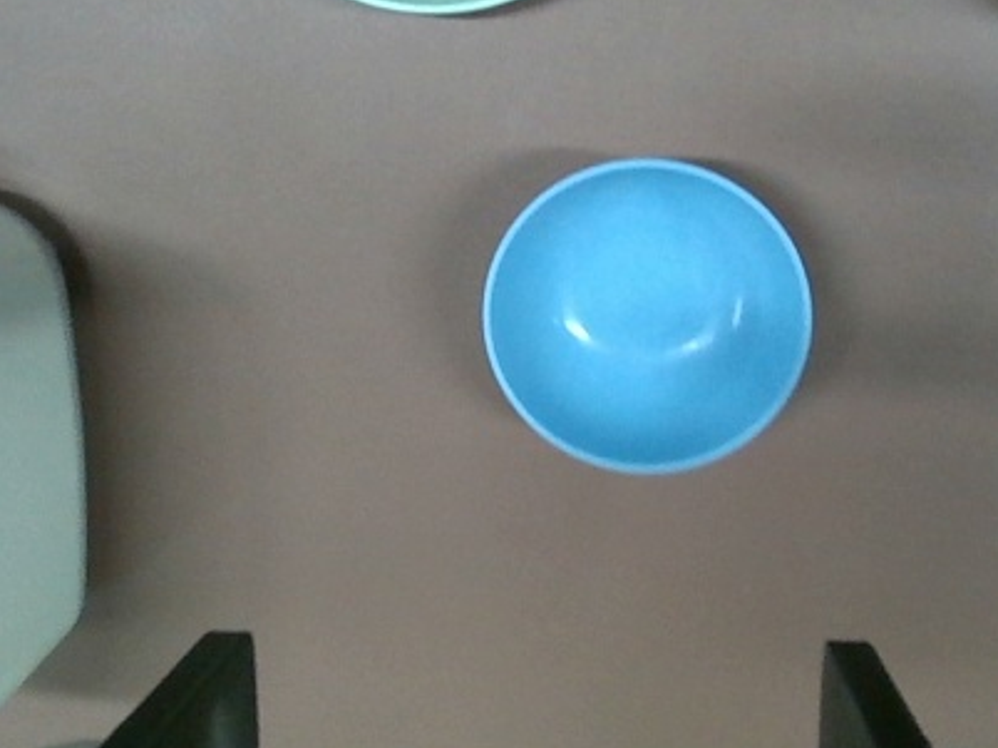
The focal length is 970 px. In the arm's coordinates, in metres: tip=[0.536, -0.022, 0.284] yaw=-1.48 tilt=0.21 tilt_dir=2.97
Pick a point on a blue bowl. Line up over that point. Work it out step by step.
Blue bowl: at (646, 294)
Where the gripper would land: (612, 284)
Offset right in the image ≈ 0.016 m
Offset up in the image ≈ -0.004 m
Image right, in the arm's axes = (cos(yaw), sin(yaw)) = (cos(-1.48), sin(-1.48)) = (0.091, -0.996)
Image up, in the arm's axes = (-sin(yaw), cos(yaw)) = (0.996, 0.091)
Move = offset right × image right + offset up × image up = 0.016 × (0.091, -0.996) + (-0.004) × (0.996, 0.091) = (-0.003, -0.016) m
Target = tip + move = (0.536, -0.022) + (-0.003, -0.016) = (0.533, -0.038) m
Length of the move = √((-0.003)² + (-0.016)²) = 0.016 m
Already lined up (within 0.02 m)? 0.016 < 0.02, so yes
